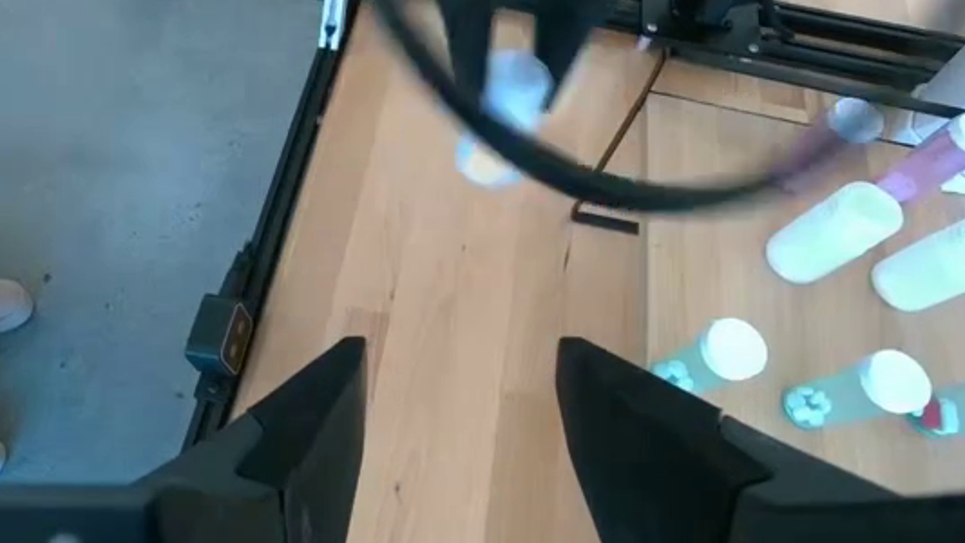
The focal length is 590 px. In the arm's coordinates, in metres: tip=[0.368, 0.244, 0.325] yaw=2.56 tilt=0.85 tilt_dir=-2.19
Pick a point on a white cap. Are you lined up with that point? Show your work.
White cap: pixel (735, 353)
Spot straight below the gripper: (394, 519)
Offset right in the image ≈ 0.139 m
Offset up in the image ≈ 0.049 m
Image right, in the arm's axes = (cos(yaw), sin(yaw)) = (cos(2.56), sin(2.56)) = (-0.836, 0.549)
Image up, in the arm's axes = (-sin(yaw), cos(yaw)) = (-0.549, -0.836)
Move = offset right · image right + offset up · image up = 0.139 · (-0.836, 0.549) + 0.049 · (-0.549, -0.836) = (-0.143, 0.035) m
Goal = tip + move = (0.368, 0.244) + (-0.143, 0.035) = (0.225, 0.279) m
Length of the move = √((-0.143)² + 0.035²) = 0.147 m
Lined up (within 0.02 m)? 0.147 ≥ 0.02, so no
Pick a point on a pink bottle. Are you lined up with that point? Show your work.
Pink bottle: pixel (949, 154)
Spot straight below the gripper: (394, 519)
Offset right in the image ≈ 0.305 m
Offset up in the image ≈ 0.175 m
Image right, in the arm's axes = (cos(yaw), sin(yaw)) = (cos(2.56), sin(2.56)) = (-0.836, 0.549)
Image up, in the arm's axes = (-sin(yaw), cos(yaw)) = (-0.549, -0.836)
Move = offset right · image right + offset up · image up = 0.305 · (-0.836, 0.549) + 0.175 · (-0.549, -0.836) = (-0.351, 0.021) m
Goal = tip + move = (0.368, 0.244) + (-0.351, 0.021) = (0.017, 0.265) m
Length of the move = √((-0.351)² + 0.021²) = 0.352 m
Lined up (within 0.02 m)? 0.352 ≥ 0.02, so no
